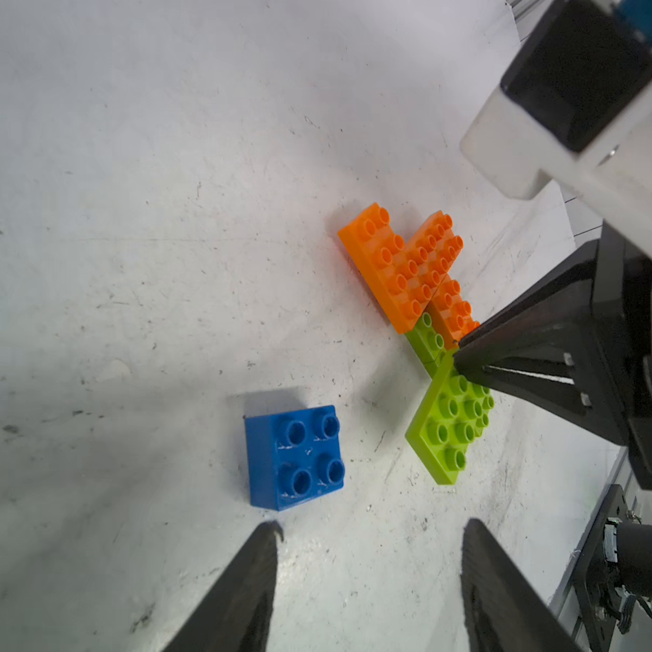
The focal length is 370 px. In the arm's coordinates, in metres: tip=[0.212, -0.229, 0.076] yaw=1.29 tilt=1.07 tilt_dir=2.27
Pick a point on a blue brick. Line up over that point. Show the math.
Blue brick: at (294, 457)
Going straight down, the gripper lands at: (236, 514)
Offset right in the picture ~ 0.011 m
Offset up in the picture ~ 0.018 m
Picture right, in the arm's axes = (cos(yaw), sin(yaw)) = (cos(1.29), sin(1.29)) = (0.277, 0.961)
Picture up, in the arm's axes = (-sin(yaw), cos(yaw)) = (-0.961, 0.277)
Move = offset right * picture right + offset up * picture up = 0.011 * (0.277, 0.961) + 0.018 * (-0.961, 0.277) = (-0.014, 0.016) m
New position = tip + move = (0.212, -0.229) + (-0.014, 0.016) = (0.198, -0.213) m
Length of the move = sqrt((-0.014)**2 + 0.016**2) = 0.021 m
Lined up already (within 0.02 m)? 0.021 >= 0.02, so no
